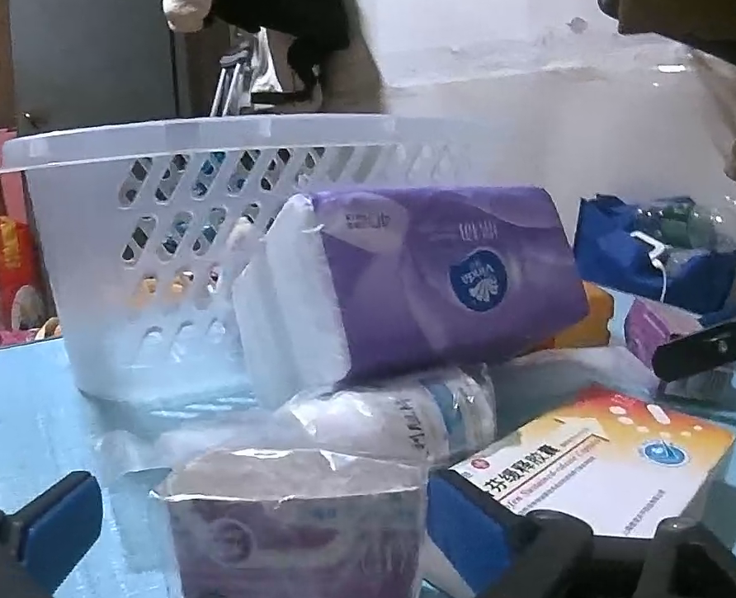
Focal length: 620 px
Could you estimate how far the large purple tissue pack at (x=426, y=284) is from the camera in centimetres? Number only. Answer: 21.7
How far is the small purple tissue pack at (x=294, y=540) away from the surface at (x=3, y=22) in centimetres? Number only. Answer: 283.9
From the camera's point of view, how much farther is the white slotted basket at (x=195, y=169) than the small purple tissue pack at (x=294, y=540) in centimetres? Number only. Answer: 12.5
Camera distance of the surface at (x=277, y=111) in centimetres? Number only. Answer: 163.3
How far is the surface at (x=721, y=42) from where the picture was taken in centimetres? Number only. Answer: 60.7
